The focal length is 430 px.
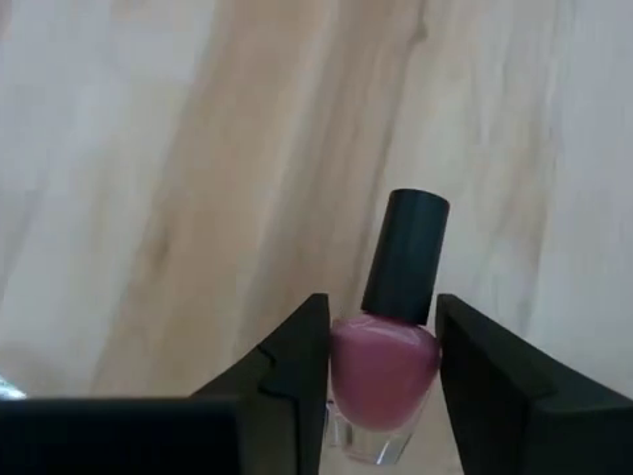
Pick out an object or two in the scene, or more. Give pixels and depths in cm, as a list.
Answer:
- pink nail polish bottle (381,376): 9.0 cm
- black cap (405,257): 9.4 cm

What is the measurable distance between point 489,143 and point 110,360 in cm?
14.6

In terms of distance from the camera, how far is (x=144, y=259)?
5.97 inches

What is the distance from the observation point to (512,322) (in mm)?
127

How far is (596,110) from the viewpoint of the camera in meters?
0.136

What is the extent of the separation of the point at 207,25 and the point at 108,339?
121 millimetres

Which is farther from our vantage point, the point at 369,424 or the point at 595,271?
the point at 595,271

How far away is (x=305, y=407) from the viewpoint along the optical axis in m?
0.067

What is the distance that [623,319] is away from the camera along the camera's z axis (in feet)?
0.401

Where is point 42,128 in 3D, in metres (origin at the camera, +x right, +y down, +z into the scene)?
(-0.105, -0.042, 0.170)

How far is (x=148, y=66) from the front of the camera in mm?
168

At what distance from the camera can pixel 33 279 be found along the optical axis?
6.19 inches

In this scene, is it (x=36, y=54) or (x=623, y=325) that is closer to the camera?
(x=623, y=325)

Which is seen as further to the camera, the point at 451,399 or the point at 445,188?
the point at 445,188

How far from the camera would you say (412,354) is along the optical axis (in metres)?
0.091

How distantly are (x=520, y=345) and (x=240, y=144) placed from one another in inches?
4.54

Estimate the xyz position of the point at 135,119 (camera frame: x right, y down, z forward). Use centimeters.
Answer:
(-6.8, -4.4, 16.4)
